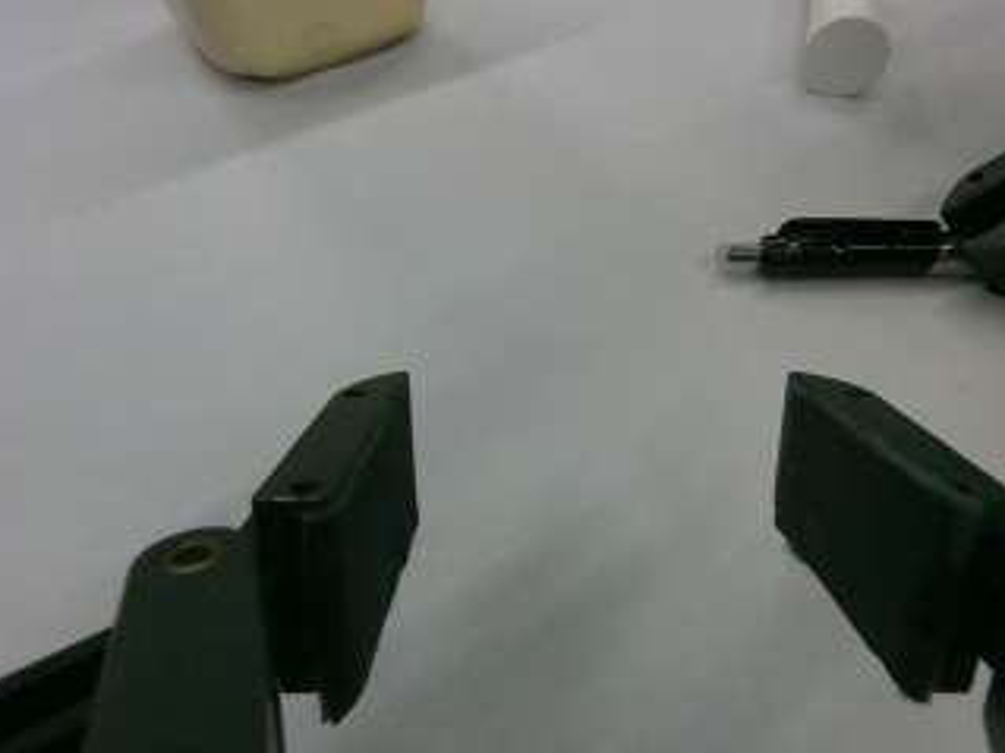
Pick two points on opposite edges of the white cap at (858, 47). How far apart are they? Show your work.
True size ≈ 2.6 cm
Opposite edges: (804, 47), (890, 47)
Size in the image = 890 - 804 = 86 px
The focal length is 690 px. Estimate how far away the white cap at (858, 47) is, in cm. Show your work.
Distance = focal length * true size / size in the image = 690 * 2.6 / 86 = 20.9 cm
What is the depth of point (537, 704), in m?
0.118
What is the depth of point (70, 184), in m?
0.207
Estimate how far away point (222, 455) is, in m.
0.148
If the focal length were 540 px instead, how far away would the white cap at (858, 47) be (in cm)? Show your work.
Distance = focal length * true size / size in the image = 540 * 2.6 / 86 = 16.3 cm
